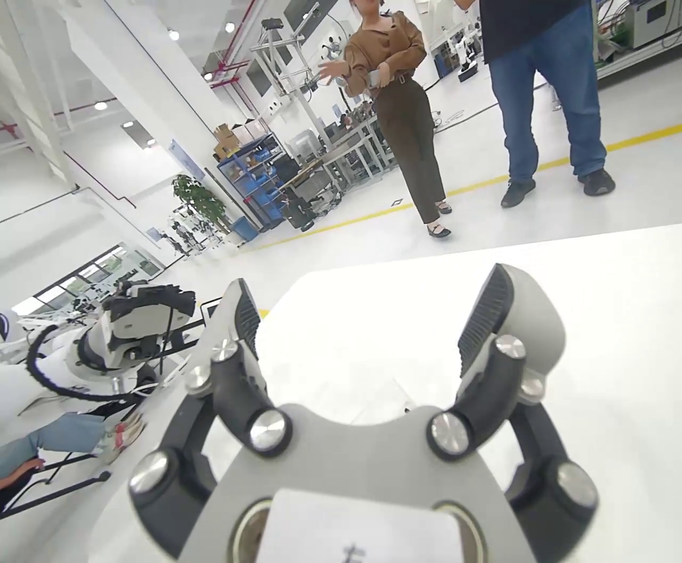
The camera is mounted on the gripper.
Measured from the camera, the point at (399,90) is 1.4 metres away.
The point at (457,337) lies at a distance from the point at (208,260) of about 6.0 metres.
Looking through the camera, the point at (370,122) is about 3.6 metres away.
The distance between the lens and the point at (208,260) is 5.2 metres.
